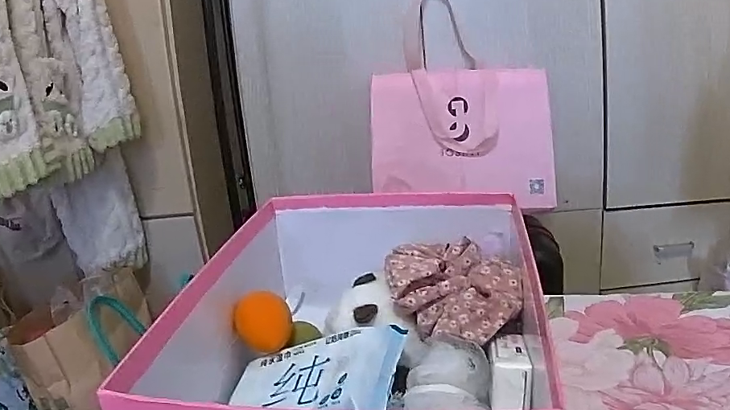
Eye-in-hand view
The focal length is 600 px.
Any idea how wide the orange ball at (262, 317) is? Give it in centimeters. 4.1
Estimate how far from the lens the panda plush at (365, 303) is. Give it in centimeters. 40.4
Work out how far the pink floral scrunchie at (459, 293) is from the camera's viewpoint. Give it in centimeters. 39.9
